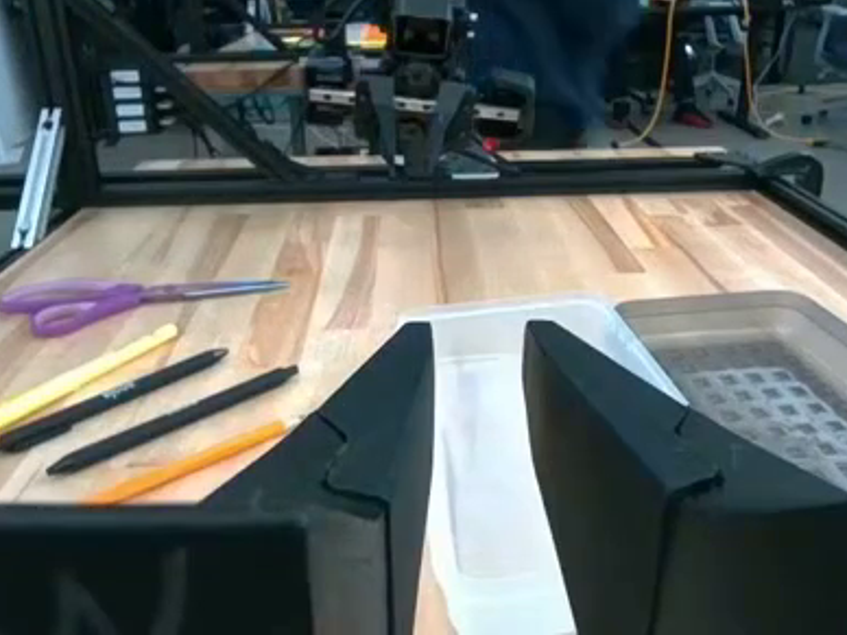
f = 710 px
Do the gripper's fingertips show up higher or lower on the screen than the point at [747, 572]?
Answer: higher
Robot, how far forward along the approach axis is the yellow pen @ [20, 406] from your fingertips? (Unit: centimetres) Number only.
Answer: 25.0
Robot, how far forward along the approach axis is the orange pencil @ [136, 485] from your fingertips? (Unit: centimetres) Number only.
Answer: 18.9
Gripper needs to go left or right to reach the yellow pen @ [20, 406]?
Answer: left
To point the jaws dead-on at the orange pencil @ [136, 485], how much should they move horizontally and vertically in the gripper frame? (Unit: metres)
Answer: 0.155 to the left, then 0.182 down
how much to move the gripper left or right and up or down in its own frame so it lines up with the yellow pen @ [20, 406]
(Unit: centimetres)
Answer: 24.5 to the left, then 17.7 down
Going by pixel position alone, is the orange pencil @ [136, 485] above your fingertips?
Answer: no
